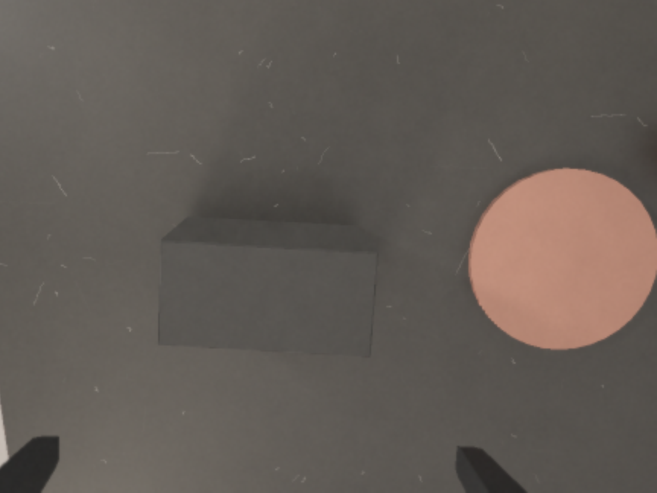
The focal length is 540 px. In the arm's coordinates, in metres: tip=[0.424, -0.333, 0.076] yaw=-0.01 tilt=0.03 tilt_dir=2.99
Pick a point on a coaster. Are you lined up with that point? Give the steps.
Coaster: at (563, 257)
Spot straight below the gripper: (271, 291)
Gap right in the picture: about 0.145 m
Gap up in the picture: about 0.005 m
Picture right, in the arm's axes = (cos(yaw), sin(yaw)) = (cos(-0.01), sin(-0.01)) = (1.000, -0.010)
Picture up, in the arm's axes = (-sin(yaw), cos(yaw)) = (0.010, 1.000)
Move = gap right * picture right + gap up * picture up = 0.145 * (1.000, -0.010) + 0.005 * (0.010, 1.000) = (0.145, 0.004) m
Goal = tip + move = (0.424, -0.333) + (0.145, 0.004) = (0.569, -0.329) m
Length of the move = sqrt(0.145^2 + 0.004^2) = 0.145 m
Lined up (within 0.02 m)? 0.145 >= 0.02, so no
